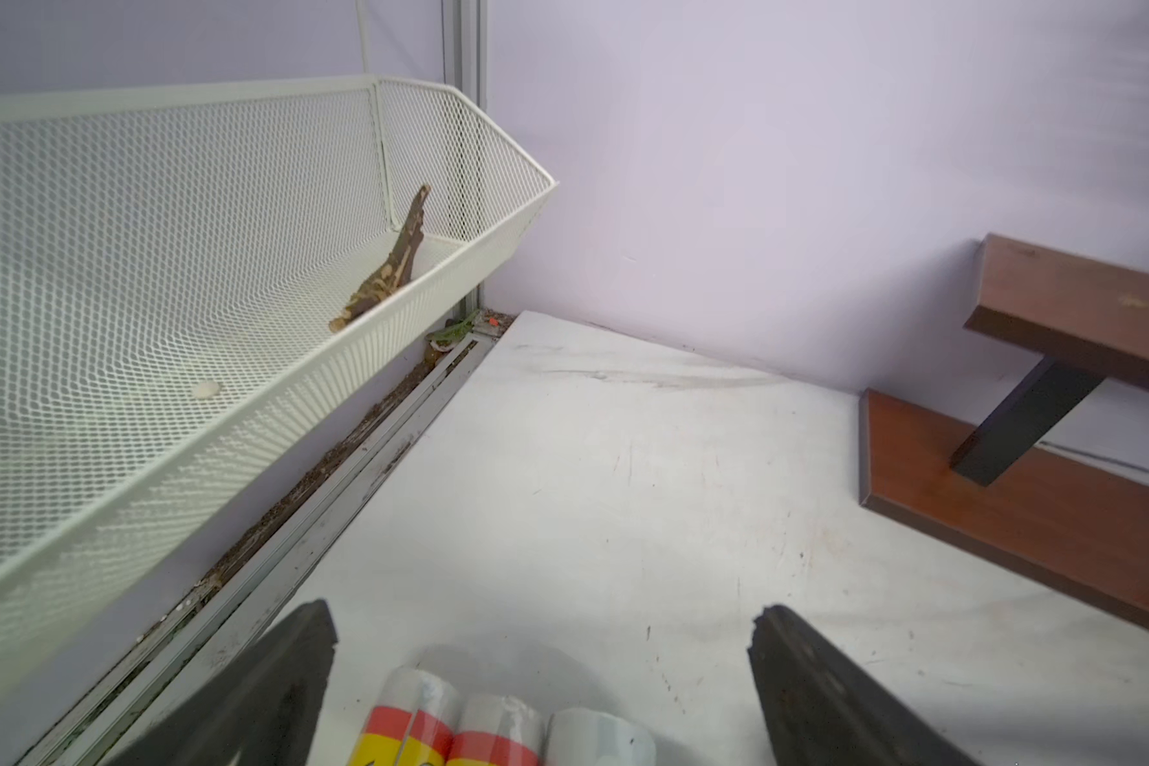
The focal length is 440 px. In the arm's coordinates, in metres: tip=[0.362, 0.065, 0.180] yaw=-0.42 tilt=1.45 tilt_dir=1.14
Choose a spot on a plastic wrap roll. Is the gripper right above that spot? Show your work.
Plastic wrap roll: pixel (405, 739)
Going straight down, the gripper lands: below the picture
Offset right in the picture: about -0.049 m
Offset up in the picture: about 0.023 m
Picture right, in the arm's axes = (cos(yaw), sin(yaw)) = (cos(-0.42), sin(-0.42)) = (0.913, -0.408)
Picture up, in the arm's axes = (-sin(yaw), cos(yaw)) = (0.408, 0.913)
Move = offset right * picture right + offset up * picture up = -0.049 * (0.913, -0.408) + 0.023 * (0.408, 0.913) = (-0.035, 0.041) m
New position = tip + move = (0.362, 0.065) + (-0.035, 0.041) = (0.327, 0.106) m
Distance to move = sqrt((-0.035)^2 + 0.041^2) = 0.054 m
Lined up (within 0.02 m)? 0.054 >= 0.02, so no
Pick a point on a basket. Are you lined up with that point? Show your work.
Basket: pixel (198, 176)
Going straight down, the gripper lands: below the picture
Offset right in the picture: about -0.172 m
Offset up in the picture: about 0.172 m
Picture right, in the arm's axes = (cos(yaw), sin(yaw)) = (cos(-0.42), sin(-0.42)) = (0.913, -0.408)
Picture up, in the arm's axes = (-sin(yaw), cos(yaw)) = (0.408, 0.913)
Move = offset right * picture right + offset up * picture up = -0.172 * (0.913, -0.408) + 0.172 * (0.408, 0.913) = (-0.087, 0.227) m
New position = tip + move = (0.362, 0.065) + (-0.087, 0.227) = (0.275, 0.292) m
Distance to move = sqrt((-0.087)^2 + 0.227^2) = 0.243 m
Lined up (within 0.02 m)? 0.243 >= 0.02, so no
